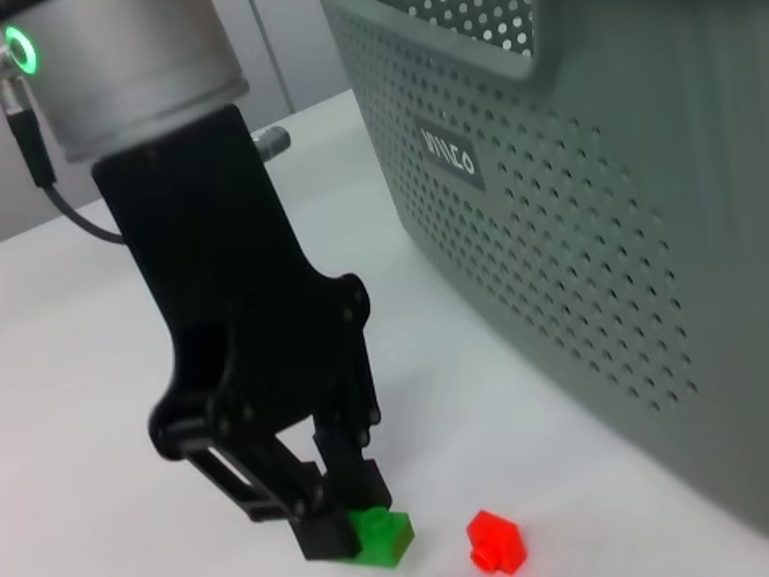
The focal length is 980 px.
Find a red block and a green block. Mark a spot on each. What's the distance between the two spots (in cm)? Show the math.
Red block: pixel (495, 542), depth: about 32.8 cm
Green block: pixel (383, 534), depth: about 33.7 cm
Gap in the image plane: about 3.8 cm
Depth gap = 33.7 - 32.8 = 0.9 cm
Distance = sqrt(gap in the image plane^2 + depth gap^2) = sqrt(3.8^2 + 0.9^2) = 3.9 cm
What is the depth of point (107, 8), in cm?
27.1
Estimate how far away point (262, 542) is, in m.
0.375
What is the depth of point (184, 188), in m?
0.287
